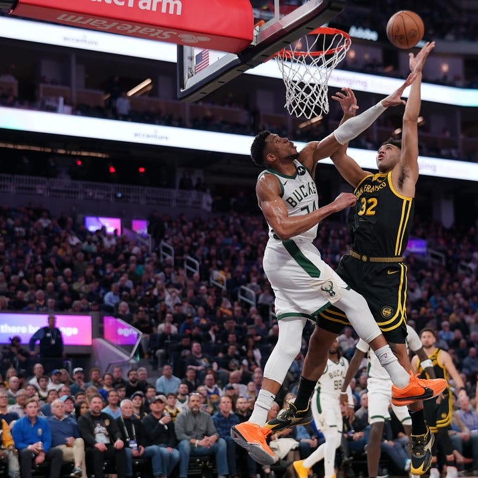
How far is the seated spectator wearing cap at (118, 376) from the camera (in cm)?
1421.1
